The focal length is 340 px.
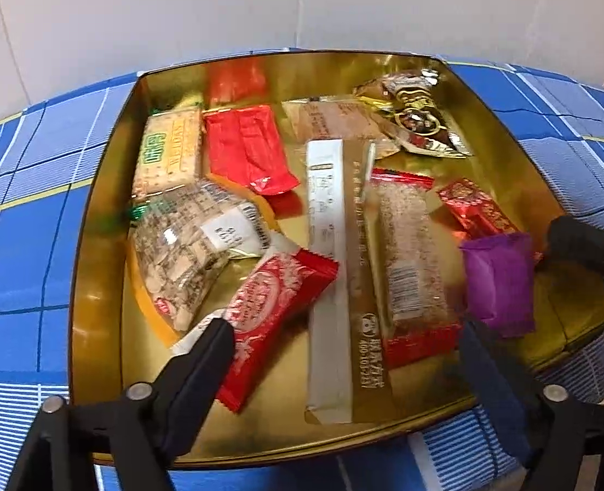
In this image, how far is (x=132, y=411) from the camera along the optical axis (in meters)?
0.066

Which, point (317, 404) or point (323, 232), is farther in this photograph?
point (323, 232)

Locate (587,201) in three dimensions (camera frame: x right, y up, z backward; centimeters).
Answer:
(27.9, 4.1, -24.1)

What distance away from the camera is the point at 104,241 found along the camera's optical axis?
0.569 ft

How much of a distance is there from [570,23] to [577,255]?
23.47 inches

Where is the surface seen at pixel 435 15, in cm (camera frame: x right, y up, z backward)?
(17.7, 32.3, -36.3)

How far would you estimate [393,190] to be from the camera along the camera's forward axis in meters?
0.195

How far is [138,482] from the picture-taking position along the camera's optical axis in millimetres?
48

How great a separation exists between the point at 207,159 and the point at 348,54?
6.07 inches

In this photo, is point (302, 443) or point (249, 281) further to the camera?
point (249, 281)

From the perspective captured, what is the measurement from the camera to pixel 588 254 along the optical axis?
0.334ft

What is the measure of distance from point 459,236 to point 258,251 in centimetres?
13.7

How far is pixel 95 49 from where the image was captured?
30.9 centimetres

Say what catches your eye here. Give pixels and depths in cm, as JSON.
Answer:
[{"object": "red packet", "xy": [481, 209], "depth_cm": 19.6}, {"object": "purple snack packet", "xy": [500, 280], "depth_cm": 15.4}, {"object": "long gold-and-white bar", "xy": [344, 280], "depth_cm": 17.2}, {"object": "red-and-white packet", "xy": [272, 303], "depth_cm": 16.1}, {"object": "gold tray", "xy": [97, 243], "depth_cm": 16.3}]

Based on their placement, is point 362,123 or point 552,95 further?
point 552,95

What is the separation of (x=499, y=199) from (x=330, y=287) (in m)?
0.155

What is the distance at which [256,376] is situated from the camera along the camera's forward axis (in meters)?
0.157

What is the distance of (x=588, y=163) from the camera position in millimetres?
274
